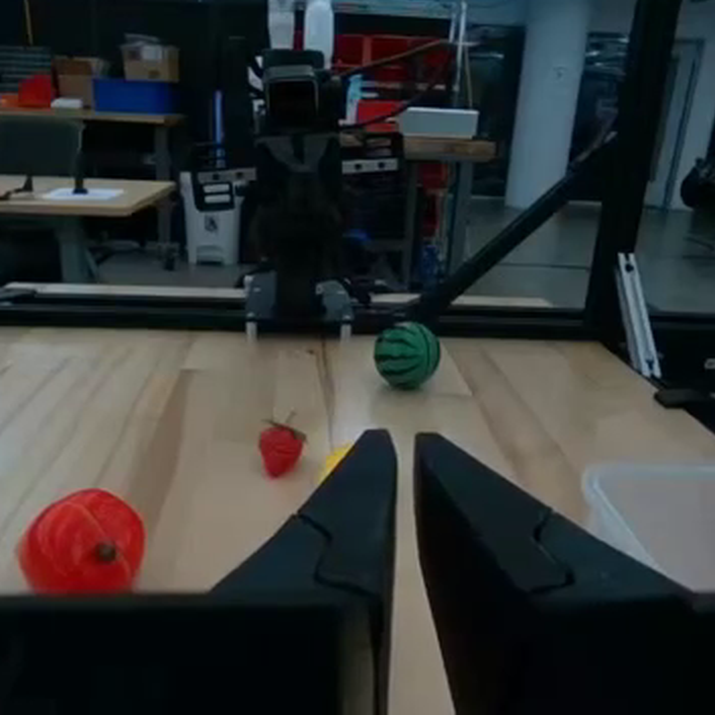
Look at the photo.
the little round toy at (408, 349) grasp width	2.4 inches
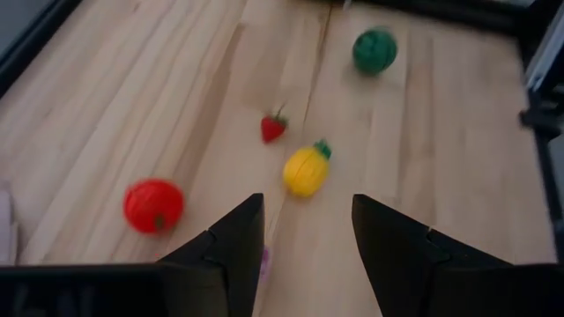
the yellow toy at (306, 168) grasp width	1.8 inches
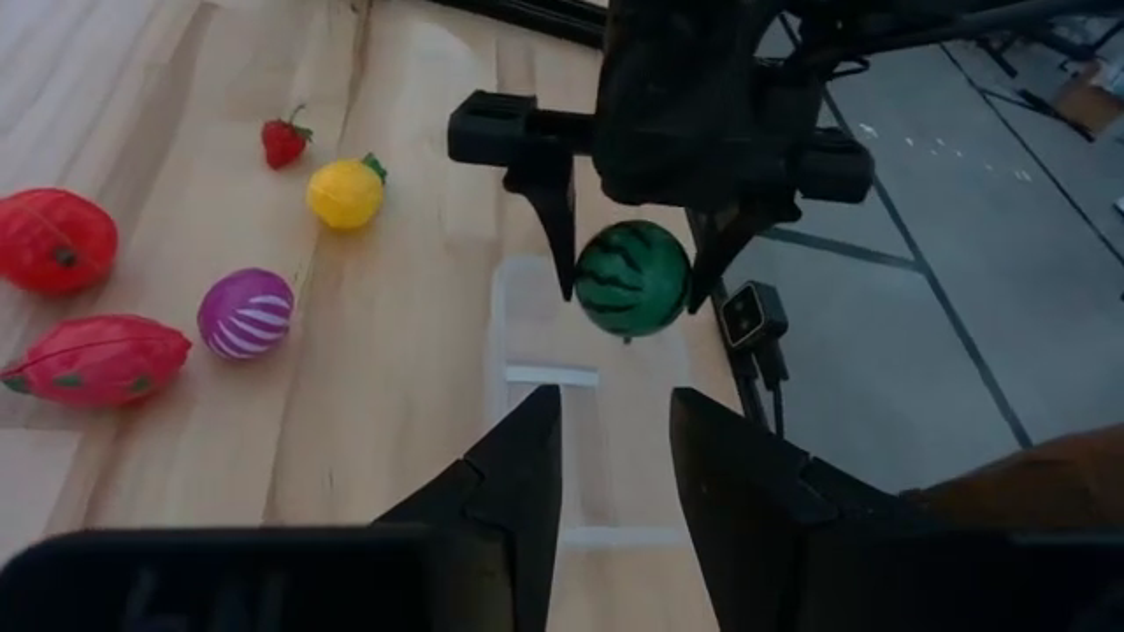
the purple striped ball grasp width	2.2 inches
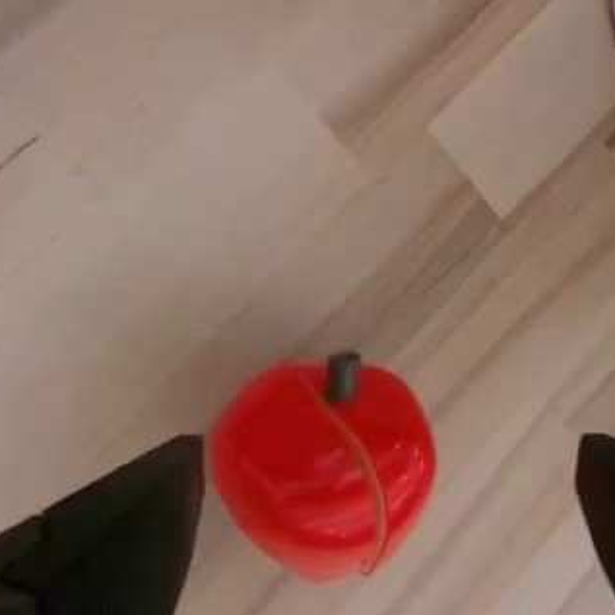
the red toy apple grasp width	2.3 inches
